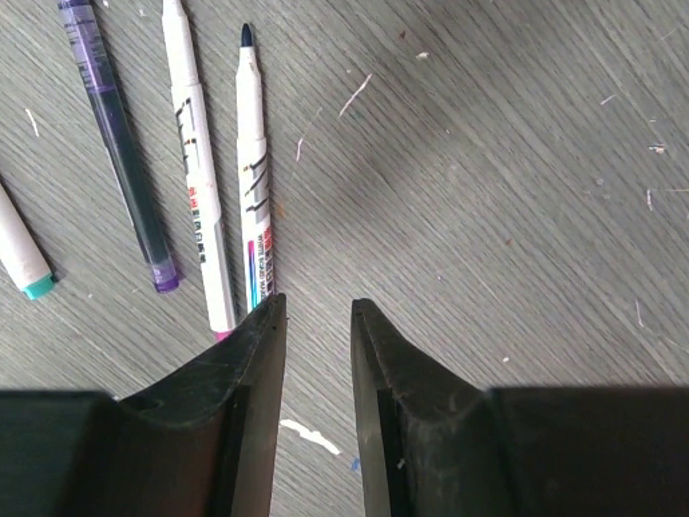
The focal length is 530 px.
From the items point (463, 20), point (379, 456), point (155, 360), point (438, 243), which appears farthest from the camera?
point (155, 360)

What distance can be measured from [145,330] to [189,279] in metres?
0.03

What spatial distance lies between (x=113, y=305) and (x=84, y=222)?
37mm

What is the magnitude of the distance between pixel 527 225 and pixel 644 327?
0.220 feet

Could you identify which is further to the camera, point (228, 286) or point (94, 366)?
point (94, 366)

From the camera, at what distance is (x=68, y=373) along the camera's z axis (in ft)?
0.74

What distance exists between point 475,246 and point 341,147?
2.44 inches

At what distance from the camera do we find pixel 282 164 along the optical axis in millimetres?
185

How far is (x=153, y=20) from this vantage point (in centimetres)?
16.5

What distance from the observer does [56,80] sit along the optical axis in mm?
174

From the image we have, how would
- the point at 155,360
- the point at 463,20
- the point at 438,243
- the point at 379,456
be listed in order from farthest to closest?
the point at 155,360, the point at 438,243, the point at 463,20, the point at 379,456

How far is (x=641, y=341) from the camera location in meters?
0.21

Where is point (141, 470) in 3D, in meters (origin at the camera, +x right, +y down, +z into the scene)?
(-0.017, 0.018, 0.045)

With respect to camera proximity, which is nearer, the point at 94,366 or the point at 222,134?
the point at 222,134

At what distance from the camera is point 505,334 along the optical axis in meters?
0.21

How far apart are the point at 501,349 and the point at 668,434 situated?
189mm

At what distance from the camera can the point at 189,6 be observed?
0.535 ft

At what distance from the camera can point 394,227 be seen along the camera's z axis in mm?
194

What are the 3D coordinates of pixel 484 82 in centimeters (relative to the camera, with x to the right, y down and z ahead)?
(4.6, -5.8, 17.2)

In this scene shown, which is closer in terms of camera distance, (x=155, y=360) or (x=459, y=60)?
(x=459, y=60)

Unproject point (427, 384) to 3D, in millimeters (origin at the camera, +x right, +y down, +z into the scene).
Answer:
(13, 20, 85)

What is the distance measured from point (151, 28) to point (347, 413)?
0.557 feet

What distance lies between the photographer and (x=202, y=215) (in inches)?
7.20
